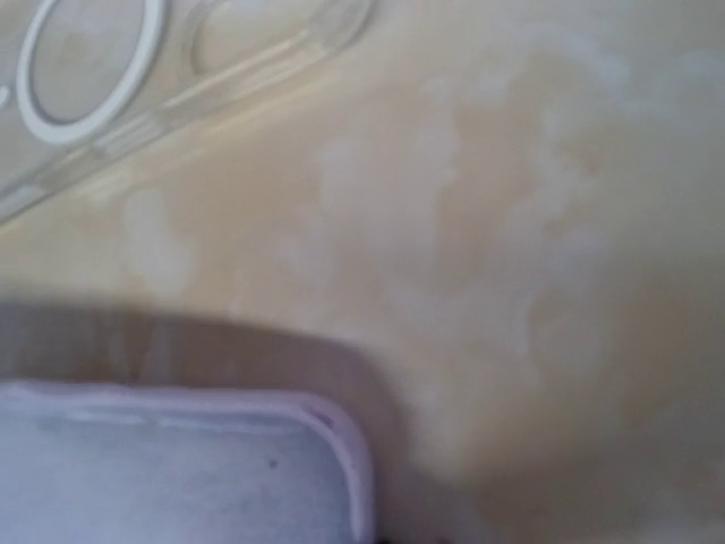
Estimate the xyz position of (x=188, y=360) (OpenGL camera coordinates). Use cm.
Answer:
(-3.4, -1.8, -11.5)

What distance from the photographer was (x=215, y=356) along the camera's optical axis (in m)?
0.113

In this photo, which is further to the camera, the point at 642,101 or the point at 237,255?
the point at 237,255

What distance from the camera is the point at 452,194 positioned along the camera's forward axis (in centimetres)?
9.7

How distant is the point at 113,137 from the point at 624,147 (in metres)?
0.109

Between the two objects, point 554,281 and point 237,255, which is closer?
point 554,281

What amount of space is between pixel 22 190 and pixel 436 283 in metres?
0.114

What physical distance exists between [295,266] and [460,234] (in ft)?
0.103

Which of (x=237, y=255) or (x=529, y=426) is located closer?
(x=529, y=426)

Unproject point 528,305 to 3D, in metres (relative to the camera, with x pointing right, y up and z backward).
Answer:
(0.028, -0.005, -0.091)

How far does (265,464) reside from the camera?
4.08 inches

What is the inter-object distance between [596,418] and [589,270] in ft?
0.077

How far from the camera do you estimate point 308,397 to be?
4.08 inches

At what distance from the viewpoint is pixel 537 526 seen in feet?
0.287

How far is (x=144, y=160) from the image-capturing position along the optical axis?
124mm

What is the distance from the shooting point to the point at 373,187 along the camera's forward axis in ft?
0.336

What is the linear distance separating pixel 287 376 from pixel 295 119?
0.049 m

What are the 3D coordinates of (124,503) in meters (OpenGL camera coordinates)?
(-0.048, -0.048, -0.110)

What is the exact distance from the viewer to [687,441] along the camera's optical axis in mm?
80

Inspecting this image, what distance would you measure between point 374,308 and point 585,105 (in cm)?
5.0

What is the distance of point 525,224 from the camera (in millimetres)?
92
